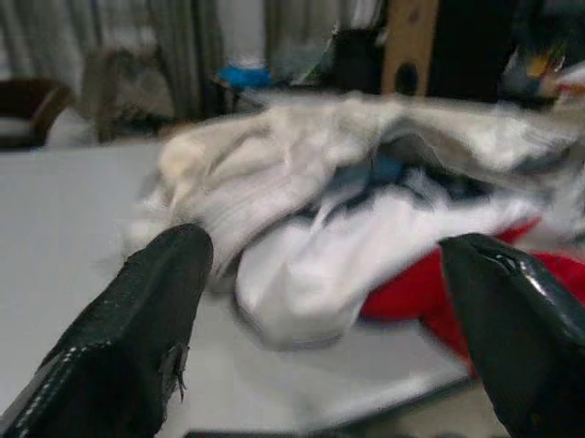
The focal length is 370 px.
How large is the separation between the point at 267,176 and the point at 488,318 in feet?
0.746

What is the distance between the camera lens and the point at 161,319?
69 millimetres

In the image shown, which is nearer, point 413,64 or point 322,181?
point 322,181

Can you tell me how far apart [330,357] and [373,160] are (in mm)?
175

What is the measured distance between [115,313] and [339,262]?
194mm

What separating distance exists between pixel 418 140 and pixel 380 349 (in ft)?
0.570

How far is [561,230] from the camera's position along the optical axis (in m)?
0.324

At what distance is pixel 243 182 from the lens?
287 millimetres

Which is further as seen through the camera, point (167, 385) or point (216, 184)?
point (216, 184)

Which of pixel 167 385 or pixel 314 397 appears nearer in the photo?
pixel 167 385

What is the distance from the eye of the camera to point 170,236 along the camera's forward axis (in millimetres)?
90

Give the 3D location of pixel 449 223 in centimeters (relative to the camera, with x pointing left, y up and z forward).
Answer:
(-11.2, -0.2, 27.0)

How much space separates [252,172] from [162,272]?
22.8 cm

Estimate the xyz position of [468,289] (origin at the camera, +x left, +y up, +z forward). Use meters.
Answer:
(-0.040, -0.016, 0.085)

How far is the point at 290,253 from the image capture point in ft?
0.858

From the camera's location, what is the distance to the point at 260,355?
0.796 feet

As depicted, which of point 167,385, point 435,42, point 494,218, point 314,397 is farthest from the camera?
point 435,42

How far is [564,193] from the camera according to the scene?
0.357 meters

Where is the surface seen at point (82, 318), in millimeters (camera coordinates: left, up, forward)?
(36, -17, 63)

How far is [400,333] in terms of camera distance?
260 mm

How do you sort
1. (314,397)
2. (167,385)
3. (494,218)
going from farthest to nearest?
1. (494,218)
2. (314,397)
3. (167,385)

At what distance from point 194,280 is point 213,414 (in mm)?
153

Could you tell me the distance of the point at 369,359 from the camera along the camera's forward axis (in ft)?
0.787
